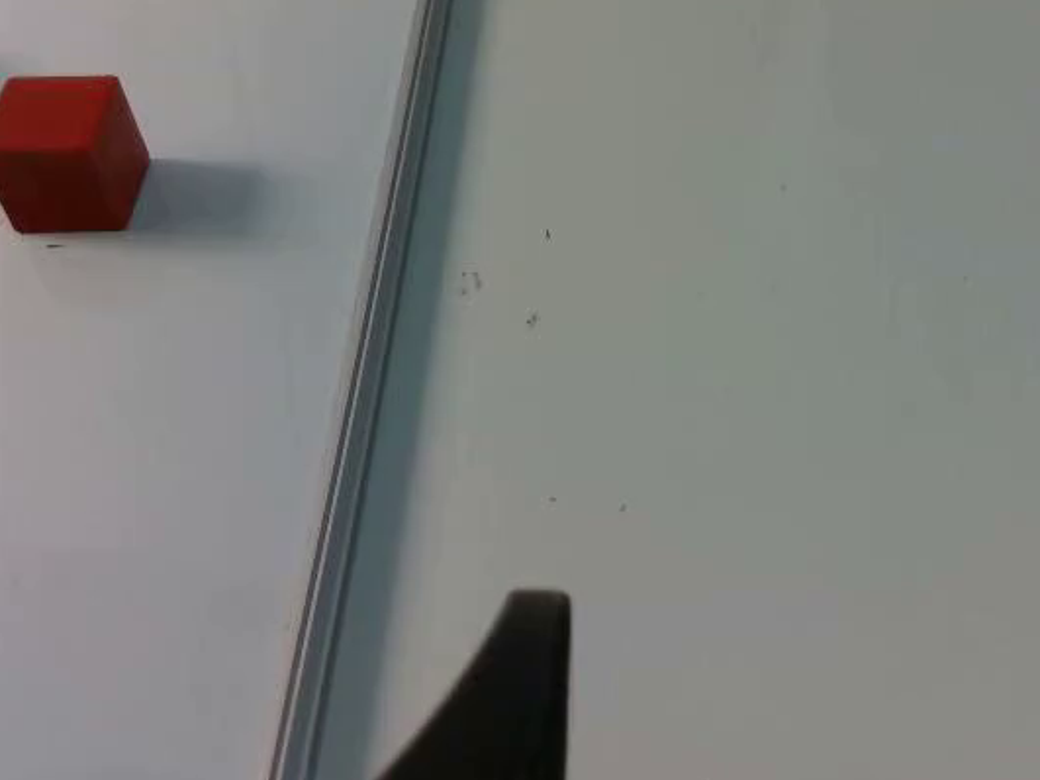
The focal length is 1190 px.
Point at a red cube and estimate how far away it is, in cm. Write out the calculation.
Pixel: (69, 151)
Edge pixels: (71, 77), (71, 232)
Apparent span = 232 - 77 = 155 px
Actual span ≈ 6.9 cm
Depth = focal length * actual span / apparent span = 1190 * 6.9 / 155 = 53.0 cm
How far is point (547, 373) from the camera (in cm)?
50.3
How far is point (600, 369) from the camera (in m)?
0.503
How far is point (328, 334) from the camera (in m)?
0.511
